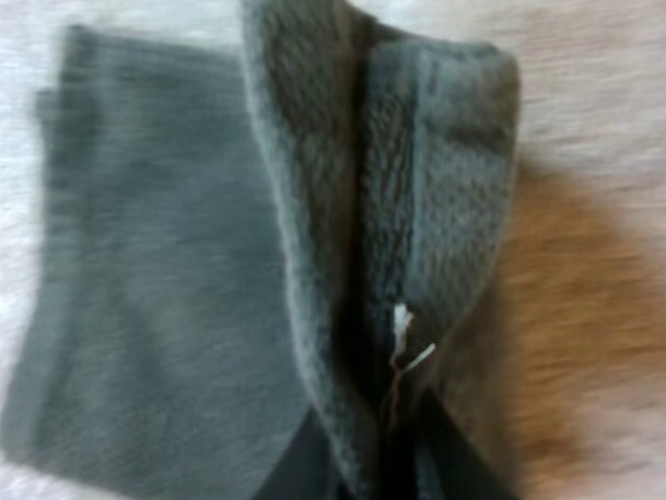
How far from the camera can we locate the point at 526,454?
151 mm

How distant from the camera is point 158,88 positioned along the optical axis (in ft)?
0.57

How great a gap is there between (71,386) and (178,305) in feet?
0.13

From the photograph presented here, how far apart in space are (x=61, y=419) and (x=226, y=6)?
0.14 metres

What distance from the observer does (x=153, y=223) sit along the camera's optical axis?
17.3cm

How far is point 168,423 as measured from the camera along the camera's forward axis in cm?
17.2

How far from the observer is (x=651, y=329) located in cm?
18.8

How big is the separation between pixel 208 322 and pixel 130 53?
75mm

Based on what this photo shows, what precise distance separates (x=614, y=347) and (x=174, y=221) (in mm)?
127

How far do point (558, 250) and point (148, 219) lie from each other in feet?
0.38

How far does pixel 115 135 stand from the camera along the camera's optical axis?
0.578ft

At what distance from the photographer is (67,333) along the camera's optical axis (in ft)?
0.60

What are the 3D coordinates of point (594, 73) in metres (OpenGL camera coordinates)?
(0.074, 0.050, -0.190)

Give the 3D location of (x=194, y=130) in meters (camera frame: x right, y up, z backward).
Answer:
(-0.035, 0.030, -0.170)

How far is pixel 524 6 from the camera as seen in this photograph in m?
0.19

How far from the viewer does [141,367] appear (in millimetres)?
174

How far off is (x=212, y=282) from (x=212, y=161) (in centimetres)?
3.1

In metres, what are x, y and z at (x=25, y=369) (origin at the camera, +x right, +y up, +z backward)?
(-0.087, -0.034, -0.191)
